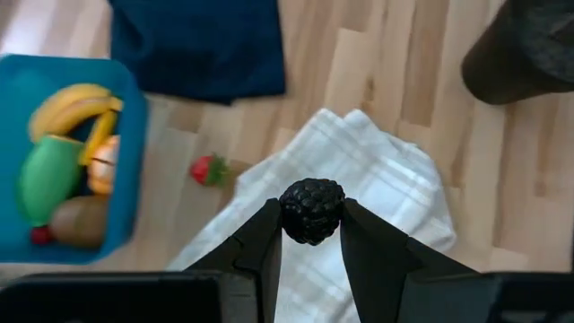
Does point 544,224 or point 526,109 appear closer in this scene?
point 544,224

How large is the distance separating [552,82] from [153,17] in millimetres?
409

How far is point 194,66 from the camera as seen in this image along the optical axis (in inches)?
12.97

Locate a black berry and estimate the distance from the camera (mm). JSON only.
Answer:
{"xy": [312, 211], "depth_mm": 98}

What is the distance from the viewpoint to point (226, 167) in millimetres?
320

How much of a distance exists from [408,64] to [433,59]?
0.112 feet

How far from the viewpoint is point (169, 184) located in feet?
1.05

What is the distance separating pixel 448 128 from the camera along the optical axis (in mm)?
349

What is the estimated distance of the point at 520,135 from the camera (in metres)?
0.35

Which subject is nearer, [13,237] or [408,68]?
[13,237]

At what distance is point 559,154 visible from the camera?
0.35m

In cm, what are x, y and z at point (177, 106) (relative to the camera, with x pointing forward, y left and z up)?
(33.5, 12.9, 6.7)

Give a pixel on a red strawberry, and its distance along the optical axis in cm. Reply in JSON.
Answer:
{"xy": [206, 169], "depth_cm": 29.5}

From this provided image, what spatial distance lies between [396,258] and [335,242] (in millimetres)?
249

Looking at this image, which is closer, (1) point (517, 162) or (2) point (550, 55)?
(2) point (550, 55)

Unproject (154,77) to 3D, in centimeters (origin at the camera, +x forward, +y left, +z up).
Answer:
(32.0, 14.9, 9.6)

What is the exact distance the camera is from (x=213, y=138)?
0.33m

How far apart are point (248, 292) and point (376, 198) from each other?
28.0 centimetres

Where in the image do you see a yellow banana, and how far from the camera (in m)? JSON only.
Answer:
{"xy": [66, 101], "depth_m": 0.296}

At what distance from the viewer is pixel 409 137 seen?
1.127 feet
